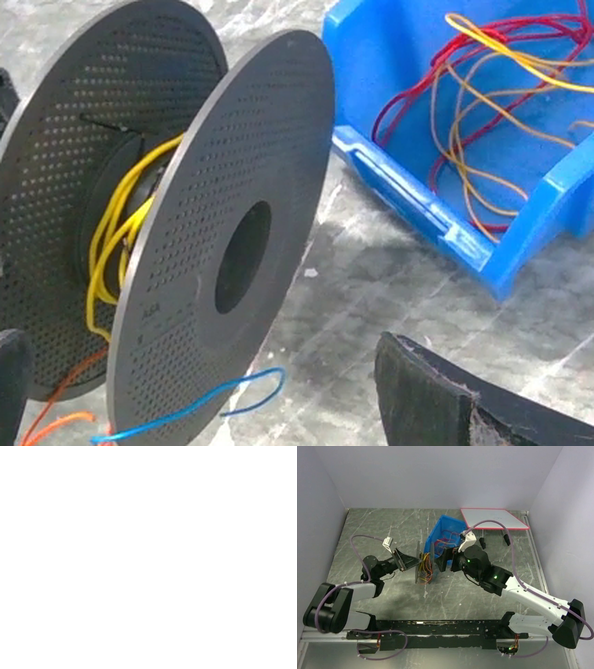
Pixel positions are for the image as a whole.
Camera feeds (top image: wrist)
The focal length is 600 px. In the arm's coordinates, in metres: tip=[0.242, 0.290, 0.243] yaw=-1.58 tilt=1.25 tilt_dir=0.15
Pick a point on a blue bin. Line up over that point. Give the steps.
Blue bin: at (539, 214)
Spot straight below the gripper: (383, 430)
Error right in the picture ≈ 0.091 m
Error up in the picture ≈ 0.077 m
Picture right, in the arm's axes = (cos(yaw), sin(yaw)) = (cos(-1.58), sin(-1.58)) = (-0.009, -1.000)
Picture up, in the arm's axes = (-sin(yaw), cos(yaw)) = (1.000, -0.009)
Move = error right · picture right + error up · picture up = 0.091 · (-0.009, -1.000) + 0.077 · (1.000, -0.009) = (0.076, -0.092) m
Goal = tip + move = (0.242, 0.290) + (0.076, -0.092) = (0.318, 0.198) m
Length of the move = √(0.076² + (-0.092)²) = 0.119 m
Lined up before moving (within 0.02 m)? 0.119 ≥ 0.02, so no
